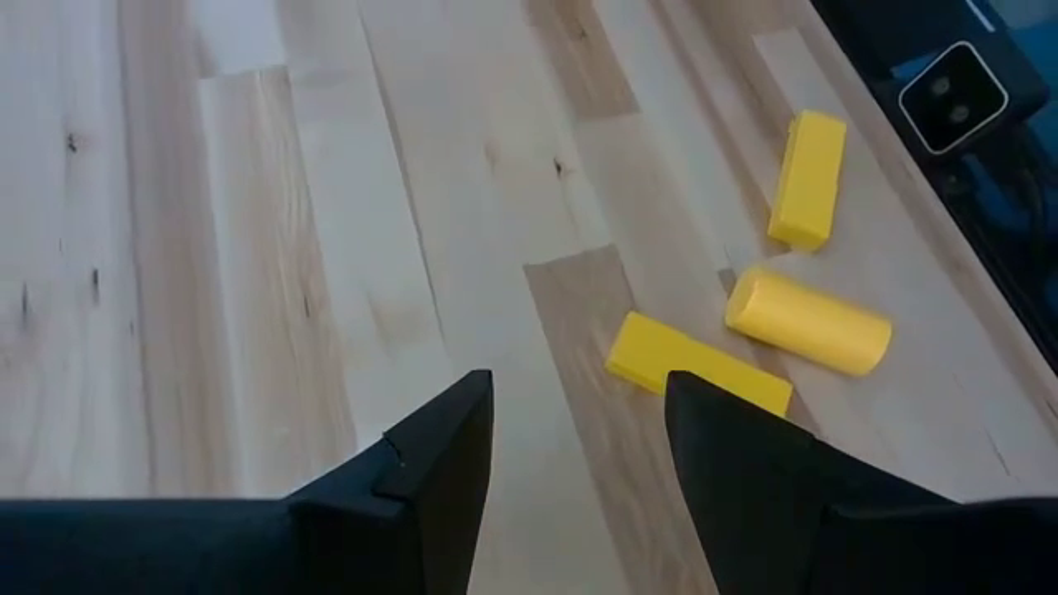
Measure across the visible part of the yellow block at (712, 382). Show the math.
True size: about 7.4 cm
Opposite edges: (617, 339), (783, 415)
Size in the image = sqrt((783 - 617)^2 + (415 - 339)^2) = 183 px
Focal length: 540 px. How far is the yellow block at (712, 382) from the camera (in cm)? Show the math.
Depth = focal length * true size / size in the image = 540 * 7.4 / 183 = 21.8 cm
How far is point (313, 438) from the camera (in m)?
0.21
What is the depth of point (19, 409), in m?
0.21
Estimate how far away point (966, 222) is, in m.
0.28
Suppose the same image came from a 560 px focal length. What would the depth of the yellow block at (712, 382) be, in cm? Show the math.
Depth = focal length * true size / size in the image = 560 * 7.4 / 183 = 22.6 cm
